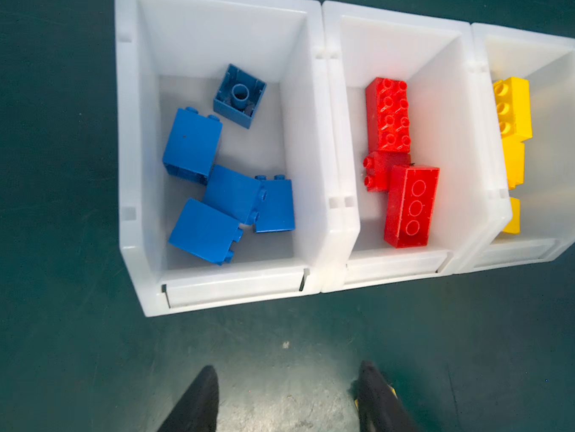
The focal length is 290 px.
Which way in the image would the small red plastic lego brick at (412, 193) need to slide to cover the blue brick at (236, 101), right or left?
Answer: Left.
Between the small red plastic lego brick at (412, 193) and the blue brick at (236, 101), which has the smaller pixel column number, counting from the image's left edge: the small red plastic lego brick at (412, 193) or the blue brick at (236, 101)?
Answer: The blue brick.
